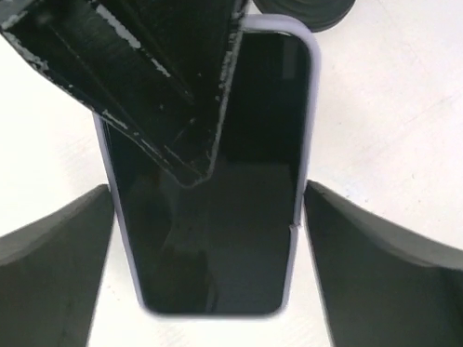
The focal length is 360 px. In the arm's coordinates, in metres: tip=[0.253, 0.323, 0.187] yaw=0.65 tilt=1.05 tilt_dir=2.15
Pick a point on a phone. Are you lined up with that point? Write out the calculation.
Phone: pixel (209, 246)
Where the gripper would land if it went straight down: (208, 191)
Offset right in the image ~ 0.001 m
Offset up in the image ~ -0.023 m
Image right, in the arm's axes = (cos(yaw), sin(yaw)) = (cos(0.65), sin(0.65)) = (0.796, 0.605)
Image up, in the arm's axes = (-sin(yaw), cos(yaw)) = (-0.605, 0.796)
Move = offset right * image right + offset up * image up = 0.001 * (0.796, 0.605) + (-0.023) * (-0.605, 0.796) = (0.015, -0.018) m
Target = tip + move = (0.253, 0.323) + (0.015, -0.018) = (0.268, 0.305) m
Length of the move = sqrt(0.015**2 + (-0.018)**2) = 0.023 m
Lined up (within 0.02 m)? 0.023 >= 0.02, so no
